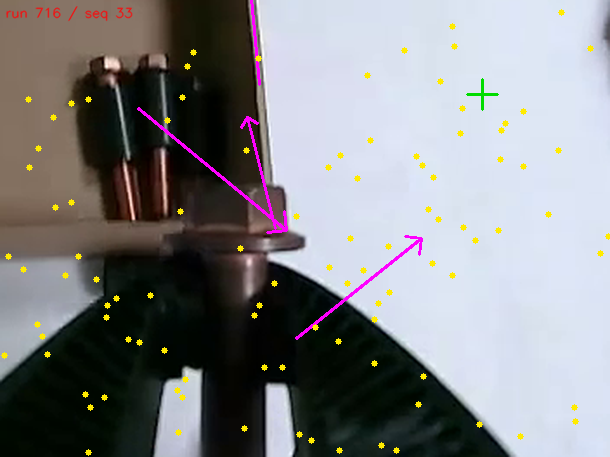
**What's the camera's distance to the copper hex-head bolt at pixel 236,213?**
Roughly 0.127 m.

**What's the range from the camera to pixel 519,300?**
It's about 0.408 m away.

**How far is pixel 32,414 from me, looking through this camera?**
0.096 m from the camera.

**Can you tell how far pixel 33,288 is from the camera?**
About 0.322 m from the camera.

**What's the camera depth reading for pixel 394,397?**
The depth is 0.102 m.

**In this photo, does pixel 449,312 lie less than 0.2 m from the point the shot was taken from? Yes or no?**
No

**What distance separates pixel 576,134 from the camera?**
Around 0.459 m.

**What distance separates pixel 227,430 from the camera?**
Around 0.127 m.

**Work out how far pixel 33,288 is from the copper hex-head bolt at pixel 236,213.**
Just about 0.222 m.

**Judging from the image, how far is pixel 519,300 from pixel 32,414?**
They're about 0.343 m apart.

